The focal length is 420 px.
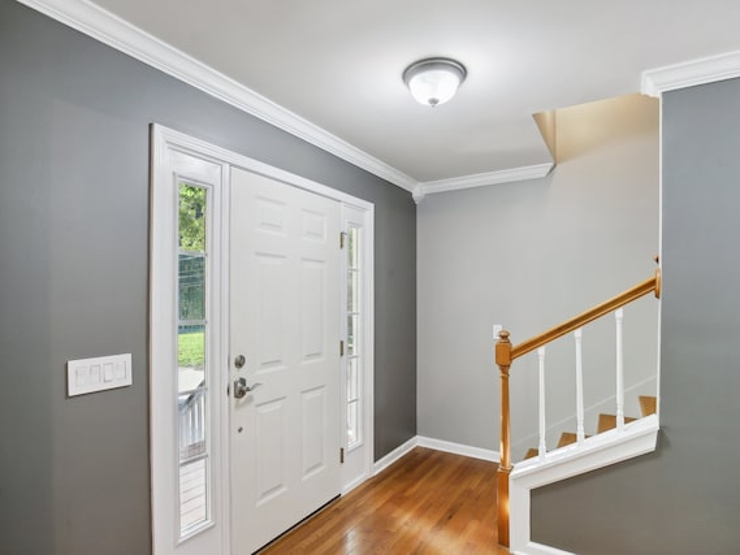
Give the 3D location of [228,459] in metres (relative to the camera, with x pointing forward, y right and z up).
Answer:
(2.06, -0.69, -0.89)

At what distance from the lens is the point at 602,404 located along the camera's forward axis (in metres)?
3.13

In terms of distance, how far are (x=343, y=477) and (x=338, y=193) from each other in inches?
77.3

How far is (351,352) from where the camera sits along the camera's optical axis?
3076 mm

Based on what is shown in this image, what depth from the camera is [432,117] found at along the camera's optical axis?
244 centimetres

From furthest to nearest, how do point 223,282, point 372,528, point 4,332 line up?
point 372,528 > point 223,282 > point 4,332

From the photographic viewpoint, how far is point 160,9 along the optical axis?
154cm

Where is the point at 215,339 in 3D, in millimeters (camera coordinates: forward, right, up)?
(2023, -742, -300)

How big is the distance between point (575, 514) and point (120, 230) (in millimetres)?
2491

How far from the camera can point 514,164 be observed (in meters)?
3.28

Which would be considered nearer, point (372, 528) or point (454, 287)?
point (372, 528)

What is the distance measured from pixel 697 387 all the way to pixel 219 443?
88.2 inches

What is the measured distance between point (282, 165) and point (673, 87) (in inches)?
78.5

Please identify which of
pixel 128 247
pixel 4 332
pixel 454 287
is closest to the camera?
pixel 4 332

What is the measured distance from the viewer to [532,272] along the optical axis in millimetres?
3405

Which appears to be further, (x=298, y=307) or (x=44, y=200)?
(x=298, y=307)

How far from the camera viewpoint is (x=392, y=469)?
3334mm

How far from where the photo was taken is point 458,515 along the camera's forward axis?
2.64m

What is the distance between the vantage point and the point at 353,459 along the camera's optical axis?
3.02 meters

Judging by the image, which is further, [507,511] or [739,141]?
[507,511]

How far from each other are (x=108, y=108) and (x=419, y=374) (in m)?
3.10

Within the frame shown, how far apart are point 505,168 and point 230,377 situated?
8.55ft

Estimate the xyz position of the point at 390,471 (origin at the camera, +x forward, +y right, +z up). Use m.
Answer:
(3.31, 0.17, -1.53)
